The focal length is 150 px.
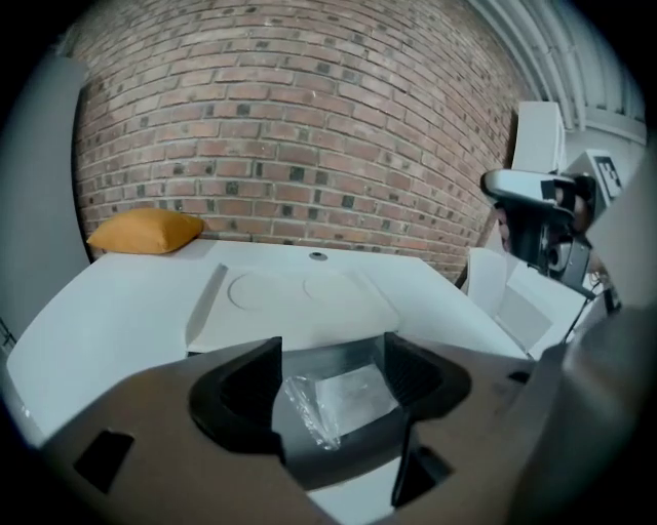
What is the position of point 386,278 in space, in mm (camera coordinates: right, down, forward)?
(171, 49, 449)

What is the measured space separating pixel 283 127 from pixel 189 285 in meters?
0.473

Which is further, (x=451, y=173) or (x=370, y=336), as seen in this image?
(x=451, y=173)

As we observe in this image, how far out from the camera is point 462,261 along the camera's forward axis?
2.781 feet

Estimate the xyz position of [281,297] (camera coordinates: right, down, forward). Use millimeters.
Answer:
(-62, 46, 193)

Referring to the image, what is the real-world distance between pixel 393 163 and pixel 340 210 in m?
0.256

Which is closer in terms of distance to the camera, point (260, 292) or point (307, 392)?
point (307, 392)

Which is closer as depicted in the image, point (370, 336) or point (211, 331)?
point (211, 331)

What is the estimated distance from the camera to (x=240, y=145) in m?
0.344

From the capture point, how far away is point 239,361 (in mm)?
57

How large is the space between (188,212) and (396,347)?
2.070ft

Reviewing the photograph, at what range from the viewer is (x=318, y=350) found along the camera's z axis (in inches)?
6.43

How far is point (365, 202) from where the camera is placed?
0.520 m

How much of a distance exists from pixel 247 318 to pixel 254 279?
0.072 meters

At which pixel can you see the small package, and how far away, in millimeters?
[339,401], 141 millimeters

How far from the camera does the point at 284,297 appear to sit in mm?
194

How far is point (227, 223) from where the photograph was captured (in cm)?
44.7

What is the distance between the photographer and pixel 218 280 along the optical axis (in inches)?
7.47
